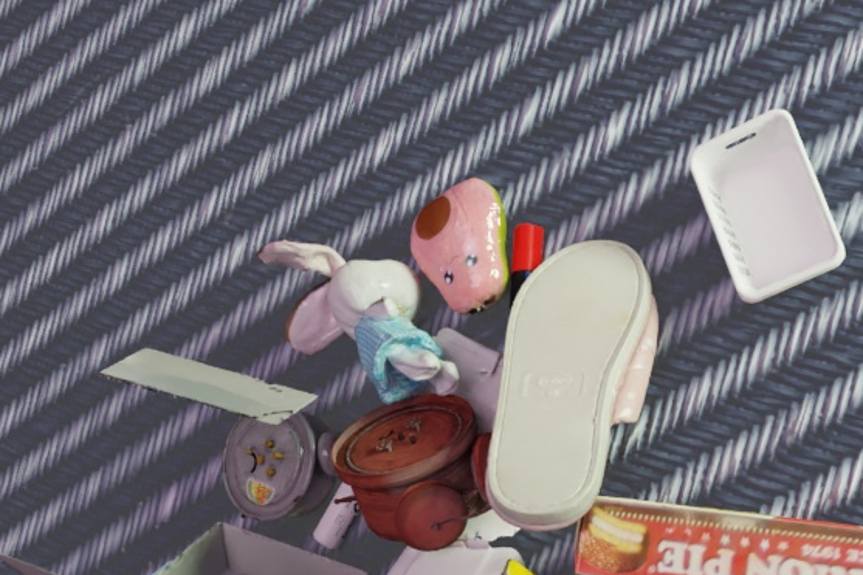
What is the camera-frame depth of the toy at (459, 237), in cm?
116.6
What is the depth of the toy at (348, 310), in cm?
116.4
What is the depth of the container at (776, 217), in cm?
105.6
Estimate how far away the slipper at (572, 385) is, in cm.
106.8
